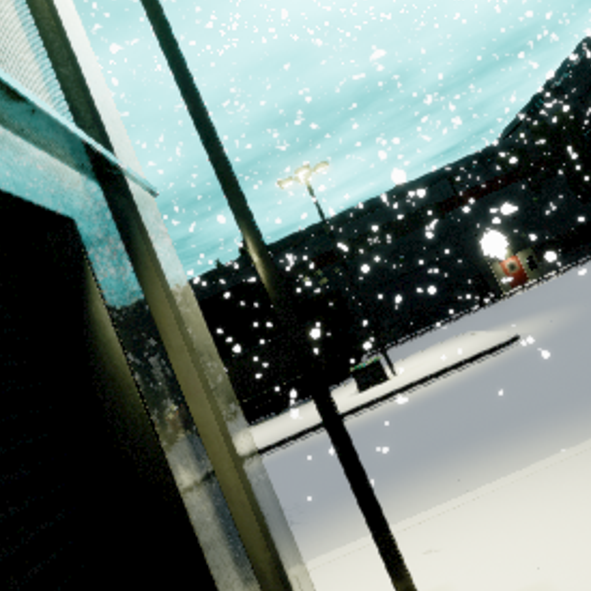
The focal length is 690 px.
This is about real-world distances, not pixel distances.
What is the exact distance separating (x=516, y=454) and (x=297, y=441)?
13865 mm

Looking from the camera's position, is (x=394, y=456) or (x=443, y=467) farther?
(x=394, y=456)

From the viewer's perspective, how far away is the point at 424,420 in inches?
761

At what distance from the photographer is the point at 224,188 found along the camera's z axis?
693 centimetres

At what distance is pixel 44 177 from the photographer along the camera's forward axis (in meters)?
4.22

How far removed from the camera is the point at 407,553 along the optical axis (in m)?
9.39

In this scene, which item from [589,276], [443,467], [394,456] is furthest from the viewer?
[589,276]

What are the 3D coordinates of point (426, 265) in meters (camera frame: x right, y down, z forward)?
(10.20, -2.66, 54.65)

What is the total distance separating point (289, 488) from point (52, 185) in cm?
1499

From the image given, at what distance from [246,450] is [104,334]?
6.22ft

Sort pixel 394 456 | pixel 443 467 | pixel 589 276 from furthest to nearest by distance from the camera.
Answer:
pixel 589 276
pixel 394 456
pixel 443 467

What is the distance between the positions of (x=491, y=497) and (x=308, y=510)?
19.2 ft

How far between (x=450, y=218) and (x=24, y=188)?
52.6 meters

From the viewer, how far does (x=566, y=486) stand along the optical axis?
30.3ft

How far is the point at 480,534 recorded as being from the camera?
8936 millimetres

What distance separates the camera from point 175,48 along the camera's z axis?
701 centimetres

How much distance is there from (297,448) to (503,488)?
14.6m

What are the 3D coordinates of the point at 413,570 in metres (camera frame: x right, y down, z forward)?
(1.40, 3.25, 8.75)

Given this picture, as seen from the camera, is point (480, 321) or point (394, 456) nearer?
point (394, 456)

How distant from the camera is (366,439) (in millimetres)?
20262

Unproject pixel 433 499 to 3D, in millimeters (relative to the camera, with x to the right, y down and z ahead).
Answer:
(2279, 3353, 12104)

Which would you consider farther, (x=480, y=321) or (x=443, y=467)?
(x=480, y=321)

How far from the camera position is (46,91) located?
5.08 meters
